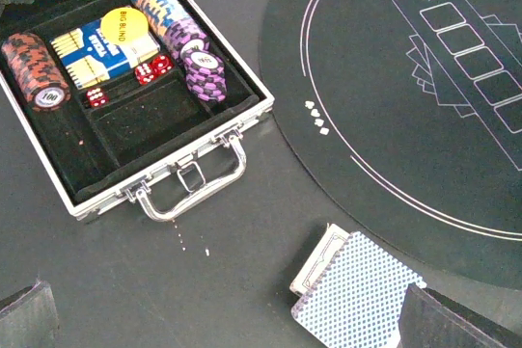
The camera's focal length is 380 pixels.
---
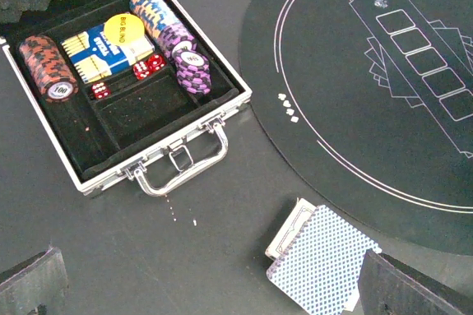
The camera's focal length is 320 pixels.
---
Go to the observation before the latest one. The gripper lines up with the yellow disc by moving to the left.
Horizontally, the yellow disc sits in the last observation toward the left.
